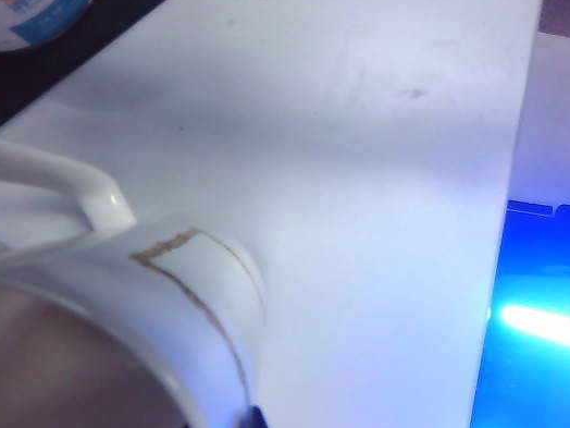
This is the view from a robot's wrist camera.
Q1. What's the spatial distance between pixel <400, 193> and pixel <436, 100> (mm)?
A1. 42 millimeters

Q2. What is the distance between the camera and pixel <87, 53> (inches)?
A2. 8.1 inches

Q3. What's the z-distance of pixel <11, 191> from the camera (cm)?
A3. 20.6 centimeters

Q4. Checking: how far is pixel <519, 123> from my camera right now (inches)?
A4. 8.3 inches

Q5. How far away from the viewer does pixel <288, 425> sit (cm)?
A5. 20.4 centimeters

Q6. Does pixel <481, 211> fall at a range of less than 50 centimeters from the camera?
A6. yes

